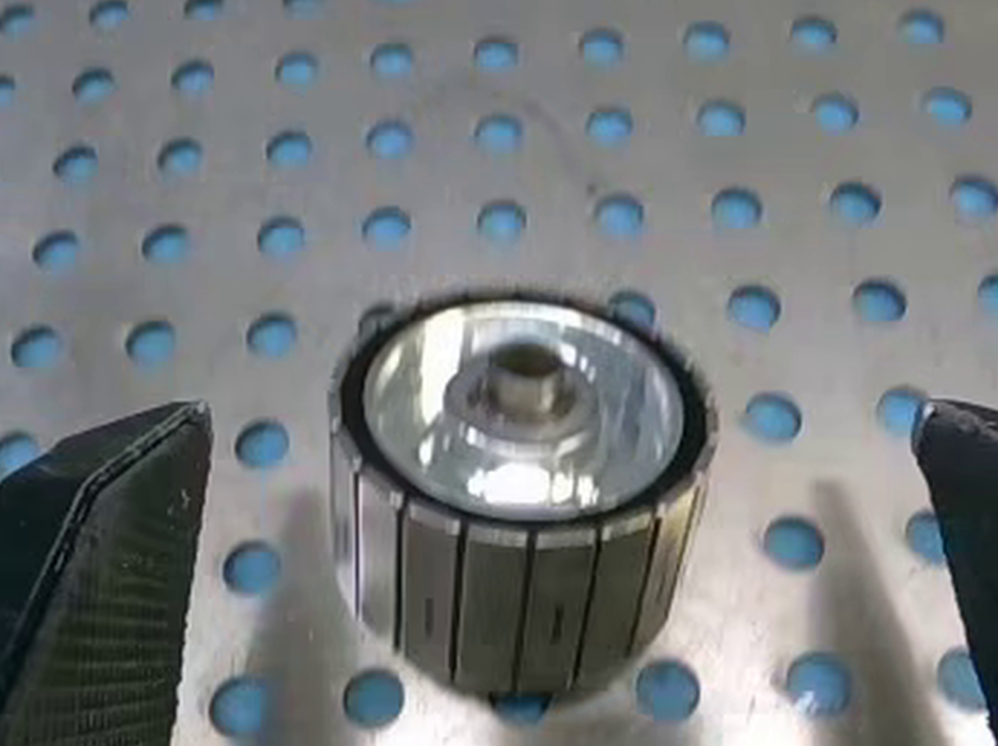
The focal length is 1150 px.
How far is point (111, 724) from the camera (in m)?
0.076
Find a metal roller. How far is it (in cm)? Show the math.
Pixel: (519, 435)
Opposite edges: (522, 296), (522, 692)
Size in pixels = 692 - 296 = 396 px
Actual size ≈ 4.0 cm
Depth = focal length · actual size / size in pixels = 1150 · 4.0 / 396 = 11.6 cm
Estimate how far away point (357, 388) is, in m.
0.113
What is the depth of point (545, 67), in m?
0.173
